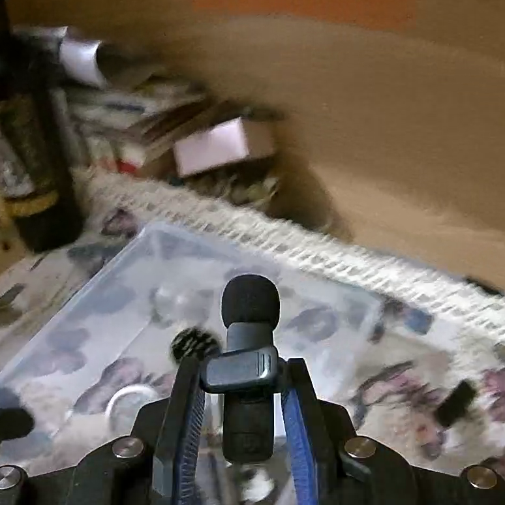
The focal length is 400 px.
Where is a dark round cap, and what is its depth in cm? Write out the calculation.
Pixel: (250, 296)
Opposite edges: (222, 299), (279, 302)
Apparent span = √((279 - 222)² + (302 - 299)²) = 57 px
True span ≈ 2.0 cm
Distance from the camera = focal length · true span / apparent span = 400 · 2.0 / 57 = 14.0 cm
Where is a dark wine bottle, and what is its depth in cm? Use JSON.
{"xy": [26, 149], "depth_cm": 30.5}
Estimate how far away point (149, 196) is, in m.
0.360
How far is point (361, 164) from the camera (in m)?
0.361
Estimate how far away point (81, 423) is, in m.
0.237
